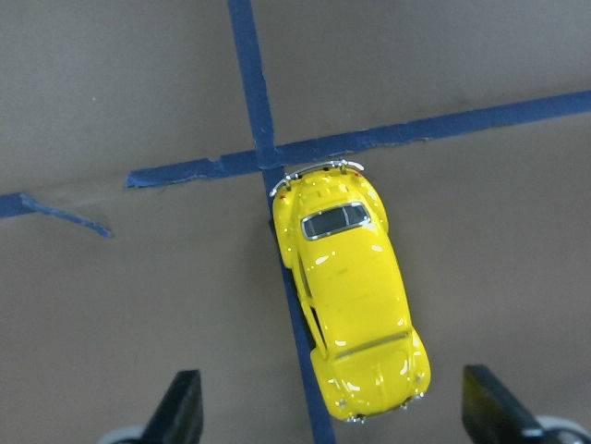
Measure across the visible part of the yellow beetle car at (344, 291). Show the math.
Actual size ≈ 4.0 cm
Opposite edges: (301, 304), (399, 275)
Apparent size = √((399 - 301)² + (304 - 275)²) = 102 px
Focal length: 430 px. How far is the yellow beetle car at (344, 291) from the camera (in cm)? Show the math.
Depth = focal length · actual size / apparent size = 430 · 4.0 / 102 = 16.9 cm
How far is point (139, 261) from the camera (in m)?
0.19
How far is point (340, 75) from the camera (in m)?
0.19
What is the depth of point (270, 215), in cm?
19.5
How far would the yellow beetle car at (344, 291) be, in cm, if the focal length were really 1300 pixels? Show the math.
Depth = focal length · actual size / apparent size = 1300 · 4.0 / 102 = 51.0 cm
